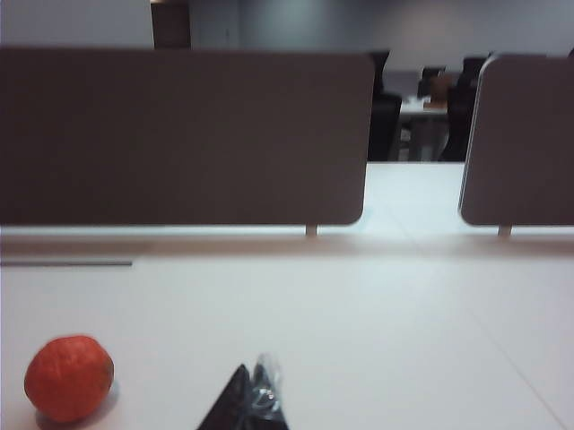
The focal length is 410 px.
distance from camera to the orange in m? 0.364
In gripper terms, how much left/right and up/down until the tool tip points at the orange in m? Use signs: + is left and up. [0.193, -0.233]
